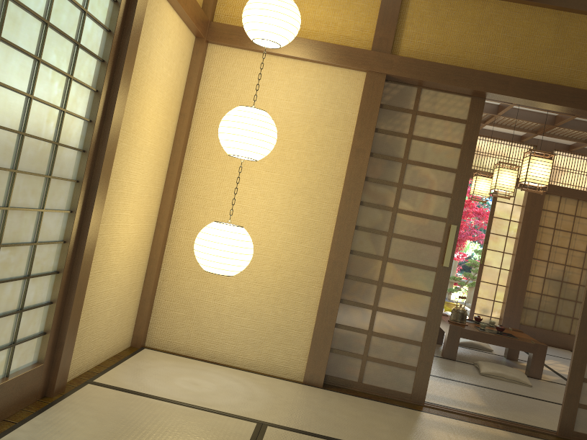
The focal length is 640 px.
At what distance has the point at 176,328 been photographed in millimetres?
4587

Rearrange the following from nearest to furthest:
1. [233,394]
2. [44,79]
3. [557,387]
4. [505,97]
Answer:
1. [44,79]
2. [233,394]
3. [505,97]
4. [557,387]

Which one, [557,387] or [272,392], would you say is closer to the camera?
[272,392]

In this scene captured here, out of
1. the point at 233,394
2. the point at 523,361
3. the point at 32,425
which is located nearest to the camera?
the point at 32,425

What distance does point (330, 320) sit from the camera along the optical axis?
4.45 m

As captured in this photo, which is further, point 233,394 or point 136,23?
point 233,394

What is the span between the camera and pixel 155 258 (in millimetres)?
4501

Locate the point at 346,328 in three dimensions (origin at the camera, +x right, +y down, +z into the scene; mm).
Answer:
(384, 782, 4622)

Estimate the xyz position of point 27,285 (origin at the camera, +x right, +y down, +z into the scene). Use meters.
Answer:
(-1.17, 0.29, 2.80)

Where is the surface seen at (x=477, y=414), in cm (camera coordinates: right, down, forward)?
(131, 139, 460)

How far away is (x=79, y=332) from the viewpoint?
3500 millimetres

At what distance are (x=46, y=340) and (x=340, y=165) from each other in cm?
229

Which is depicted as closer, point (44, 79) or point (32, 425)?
point (44, 79)

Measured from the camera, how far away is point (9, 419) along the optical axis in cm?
283

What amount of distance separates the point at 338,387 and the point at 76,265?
86.6 inches

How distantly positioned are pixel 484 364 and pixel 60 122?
4.87 meters

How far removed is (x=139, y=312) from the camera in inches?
177

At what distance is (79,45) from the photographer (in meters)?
2.80

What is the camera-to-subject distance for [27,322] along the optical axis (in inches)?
114

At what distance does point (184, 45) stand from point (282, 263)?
1646 mm

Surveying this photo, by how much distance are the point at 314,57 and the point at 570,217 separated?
661cm

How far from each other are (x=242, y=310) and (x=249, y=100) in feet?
4.91

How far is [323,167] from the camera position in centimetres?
452
